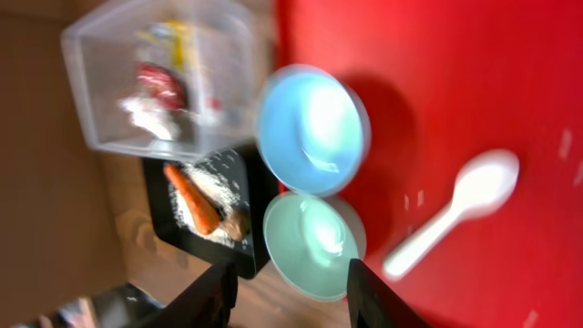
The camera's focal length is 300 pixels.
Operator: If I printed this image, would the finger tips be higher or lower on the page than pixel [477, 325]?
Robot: In the image, the finger tips appear higher than pixel [477, 325].
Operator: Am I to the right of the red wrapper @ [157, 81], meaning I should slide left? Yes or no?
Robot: Yes.
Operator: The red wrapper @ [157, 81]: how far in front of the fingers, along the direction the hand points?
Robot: The red wrapper @ [157, 81]: 15.6 inches.
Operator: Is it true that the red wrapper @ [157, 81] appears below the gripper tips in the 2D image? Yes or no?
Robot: No.
